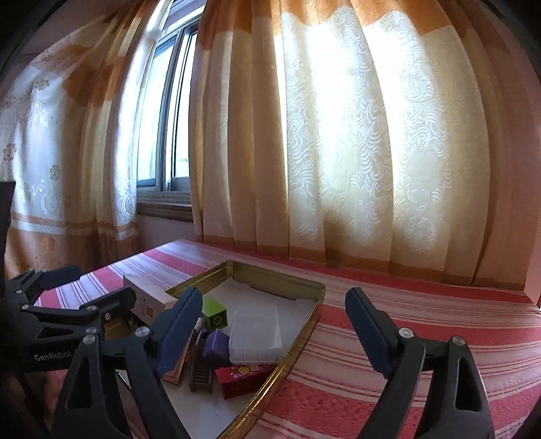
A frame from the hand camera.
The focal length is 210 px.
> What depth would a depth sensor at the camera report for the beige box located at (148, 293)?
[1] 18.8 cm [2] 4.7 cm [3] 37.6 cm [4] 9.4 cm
[1]
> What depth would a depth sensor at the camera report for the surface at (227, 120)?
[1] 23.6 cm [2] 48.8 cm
[2]
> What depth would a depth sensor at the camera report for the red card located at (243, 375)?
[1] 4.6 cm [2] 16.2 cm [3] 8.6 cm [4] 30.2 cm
[2]
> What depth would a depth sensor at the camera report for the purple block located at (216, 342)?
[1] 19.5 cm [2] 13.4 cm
[1]
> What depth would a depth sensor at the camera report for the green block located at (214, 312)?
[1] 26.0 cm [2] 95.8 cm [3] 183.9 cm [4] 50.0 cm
[1]
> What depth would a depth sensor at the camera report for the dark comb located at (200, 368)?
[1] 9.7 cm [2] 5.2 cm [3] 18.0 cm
[3]
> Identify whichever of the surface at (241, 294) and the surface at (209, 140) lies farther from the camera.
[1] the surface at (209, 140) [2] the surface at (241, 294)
[1]
